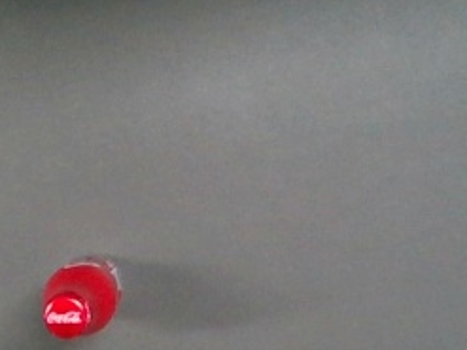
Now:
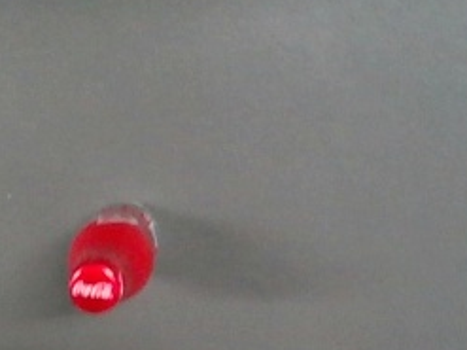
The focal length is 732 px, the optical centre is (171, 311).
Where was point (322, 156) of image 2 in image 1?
[256, 198]
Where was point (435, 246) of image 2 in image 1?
[365, 266]
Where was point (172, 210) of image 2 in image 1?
[133, 258]
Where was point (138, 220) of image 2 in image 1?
[101, 265]
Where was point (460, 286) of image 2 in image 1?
[391, 298]
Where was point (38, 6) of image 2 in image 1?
[0, 96]
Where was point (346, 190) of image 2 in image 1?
[281, 225]
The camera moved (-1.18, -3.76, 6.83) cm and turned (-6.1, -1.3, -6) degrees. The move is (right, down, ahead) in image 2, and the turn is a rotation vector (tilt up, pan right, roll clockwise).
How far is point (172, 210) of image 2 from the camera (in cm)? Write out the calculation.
In image 1: (133, 258)
Lens distortion: small
Without the rotation = (133, 258) rotated by (6.1, 1.3, 6) degrees = (159, 176)
Disparity in y = 176 − 210 = -34 px
Pixels from centre = 176 − 311 = -135 px
Depth = (focal length × move down − pixels from centre × move ahead) / disparity = (732 × (-3.76) − (-135) × 6.83) / (-34) = (-2752.32 − (-922.05)) / (-34) = -1830.27 / (-34) = 53.8 cm
